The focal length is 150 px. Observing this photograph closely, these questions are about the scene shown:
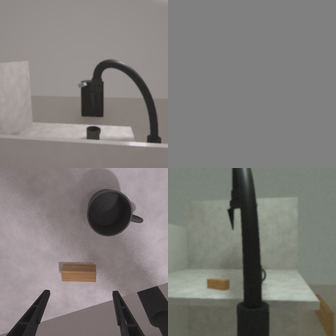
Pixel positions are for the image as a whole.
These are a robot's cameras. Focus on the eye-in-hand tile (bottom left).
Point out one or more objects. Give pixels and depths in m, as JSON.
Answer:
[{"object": "block", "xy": [78, 273], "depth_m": 0.397}, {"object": "mug", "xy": [110, 212], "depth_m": 0.362}]

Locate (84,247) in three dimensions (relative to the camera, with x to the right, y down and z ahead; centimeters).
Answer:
(0.2, -1.2, 40.9)

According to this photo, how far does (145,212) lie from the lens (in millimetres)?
362

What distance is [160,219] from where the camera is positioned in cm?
36.7

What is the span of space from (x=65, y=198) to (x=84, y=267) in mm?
189

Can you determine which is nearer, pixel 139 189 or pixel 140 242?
pixel 139 189

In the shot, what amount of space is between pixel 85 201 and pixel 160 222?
7.89 inches

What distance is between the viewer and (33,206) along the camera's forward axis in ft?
1.206

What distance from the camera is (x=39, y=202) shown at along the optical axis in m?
0.363

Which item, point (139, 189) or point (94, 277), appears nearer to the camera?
point (139, 189)

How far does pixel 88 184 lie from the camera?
13.45 inches

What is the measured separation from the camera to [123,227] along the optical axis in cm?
29.8

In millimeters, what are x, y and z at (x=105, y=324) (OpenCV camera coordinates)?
(254, 878, 1744)

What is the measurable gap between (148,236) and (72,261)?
22.3 centimetres

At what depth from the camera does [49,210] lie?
0.370m

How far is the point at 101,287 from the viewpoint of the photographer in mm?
464

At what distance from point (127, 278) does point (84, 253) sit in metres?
0.156
